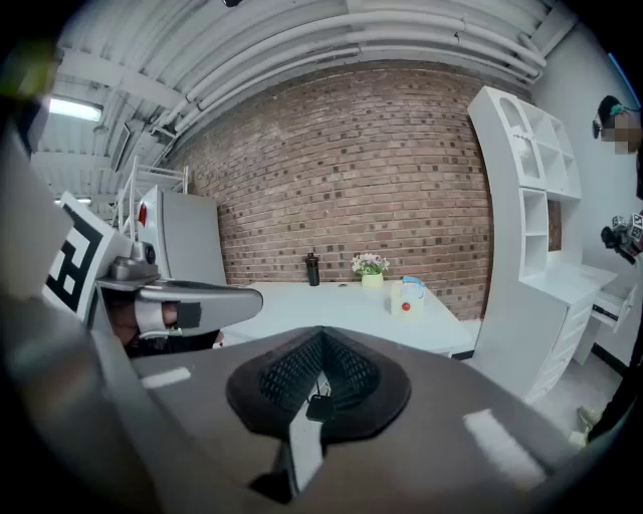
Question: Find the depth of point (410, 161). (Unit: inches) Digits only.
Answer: 30.8

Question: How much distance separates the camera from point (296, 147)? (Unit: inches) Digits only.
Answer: 37.4

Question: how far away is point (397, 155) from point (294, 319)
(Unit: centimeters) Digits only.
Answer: 108.1

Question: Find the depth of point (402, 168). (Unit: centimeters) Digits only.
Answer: 80.3

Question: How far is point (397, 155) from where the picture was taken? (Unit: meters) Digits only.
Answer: 0.797

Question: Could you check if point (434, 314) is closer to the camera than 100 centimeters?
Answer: yes

